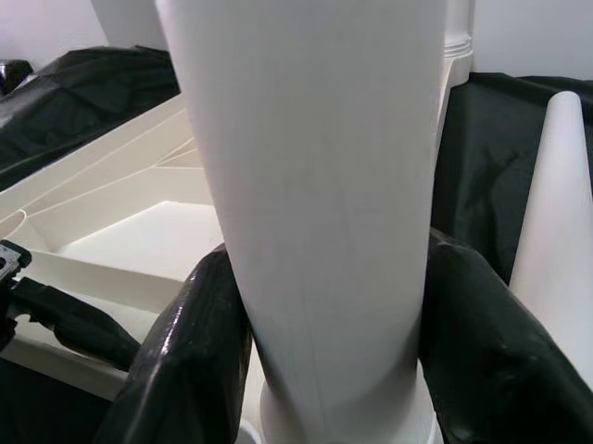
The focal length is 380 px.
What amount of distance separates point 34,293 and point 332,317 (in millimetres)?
186

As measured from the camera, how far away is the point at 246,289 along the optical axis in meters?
0.064

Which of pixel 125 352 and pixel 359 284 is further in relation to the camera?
pixel 125 352

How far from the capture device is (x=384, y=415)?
72 mm

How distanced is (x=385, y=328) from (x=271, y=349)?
21 mm

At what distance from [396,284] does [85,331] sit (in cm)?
17.7

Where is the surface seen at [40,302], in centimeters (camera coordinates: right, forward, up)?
(-12.6, 18.4, -4.2)

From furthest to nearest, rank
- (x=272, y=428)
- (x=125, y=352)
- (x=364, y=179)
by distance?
(x=125, y=352), (x=272, y=428), (x=364, y=179)

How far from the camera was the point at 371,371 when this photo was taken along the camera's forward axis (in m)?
0.067

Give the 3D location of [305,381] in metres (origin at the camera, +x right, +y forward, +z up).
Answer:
(0.002, 0.069, -0.030)

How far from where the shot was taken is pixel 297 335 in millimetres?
64

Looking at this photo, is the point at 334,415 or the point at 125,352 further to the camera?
the point at 125,352

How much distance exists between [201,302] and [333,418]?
3.5 cm

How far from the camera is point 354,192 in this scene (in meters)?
0.054

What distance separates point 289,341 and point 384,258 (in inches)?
0.89

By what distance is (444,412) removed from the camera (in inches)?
2.52

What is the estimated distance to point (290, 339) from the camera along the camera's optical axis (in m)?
0.065

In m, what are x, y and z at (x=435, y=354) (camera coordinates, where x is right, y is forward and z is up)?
(0.024, 0.065, -0.024)

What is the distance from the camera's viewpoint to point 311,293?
60 mm

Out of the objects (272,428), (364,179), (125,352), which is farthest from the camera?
(125,352)

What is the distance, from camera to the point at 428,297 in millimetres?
67

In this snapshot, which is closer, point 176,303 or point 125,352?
point 176,303
